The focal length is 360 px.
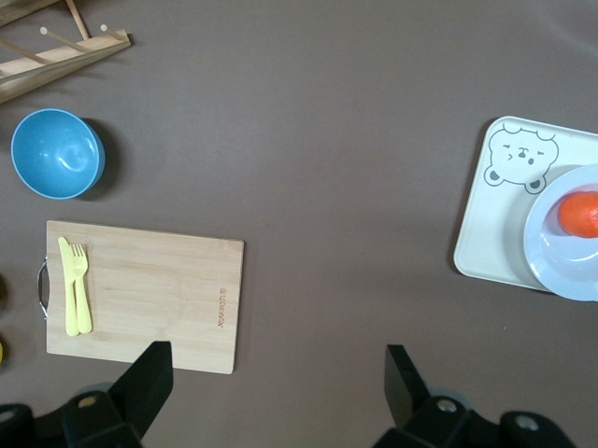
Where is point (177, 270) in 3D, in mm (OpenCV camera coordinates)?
(-209, 71, 607)

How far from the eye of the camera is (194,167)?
1.958 ft

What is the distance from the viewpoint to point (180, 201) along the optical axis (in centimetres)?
60.4

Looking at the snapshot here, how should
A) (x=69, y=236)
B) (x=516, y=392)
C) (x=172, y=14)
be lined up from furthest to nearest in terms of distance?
(x=516, y=392) → (x=69, y=236) → (x=172, y=14)

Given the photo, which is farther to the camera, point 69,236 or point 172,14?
point 69,236

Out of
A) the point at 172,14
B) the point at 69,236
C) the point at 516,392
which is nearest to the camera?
the point at 172,14

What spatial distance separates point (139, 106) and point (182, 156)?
104 mm

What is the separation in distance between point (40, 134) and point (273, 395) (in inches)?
22.80

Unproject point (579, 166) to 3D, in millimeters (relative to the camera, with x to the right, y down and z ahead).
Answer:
(457, -101, 590)

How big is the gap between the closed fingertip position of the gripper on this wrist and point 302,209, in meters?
0.45

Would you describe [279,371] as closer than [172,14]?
No

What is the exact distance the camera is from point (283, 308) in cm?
62.8

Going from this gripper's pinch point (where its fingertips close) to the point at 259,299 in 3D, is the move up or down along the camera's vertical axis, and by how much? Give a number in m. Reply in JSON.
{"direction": "down", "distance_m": 0.061}

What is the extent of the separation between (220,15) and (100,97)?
234 mm

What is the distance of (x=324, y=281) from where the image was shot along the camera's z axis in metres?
0.62

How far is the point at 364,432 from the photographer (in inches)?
25.96

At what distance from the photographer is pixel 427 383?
2.111 ft

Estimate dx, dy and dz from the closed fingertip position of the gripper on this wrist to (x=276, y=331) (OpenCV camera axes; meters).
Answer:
(-0.035, 0.120, 0.470)

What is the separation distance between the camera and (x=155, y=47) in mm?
571

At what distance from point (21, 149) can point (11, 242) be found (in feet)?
0.57

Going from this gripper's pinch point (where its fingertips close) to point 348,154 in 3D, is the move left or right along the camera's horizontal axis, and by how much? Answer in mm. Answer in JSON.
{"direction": "right", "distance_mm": 86}

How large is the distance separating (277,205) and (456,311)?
14.15 inches

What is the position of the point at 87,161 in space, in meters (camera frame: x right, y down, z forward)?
(-0.349, -0.108, 0.584)

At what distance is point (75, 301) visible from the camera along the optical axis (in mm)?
612

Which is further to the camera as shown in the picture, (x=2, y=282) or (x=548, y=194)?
(x=2, y=282)

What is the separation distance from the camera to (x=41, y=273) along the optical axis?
0.62 meters

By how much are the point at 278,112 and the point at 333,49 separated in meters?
0.13
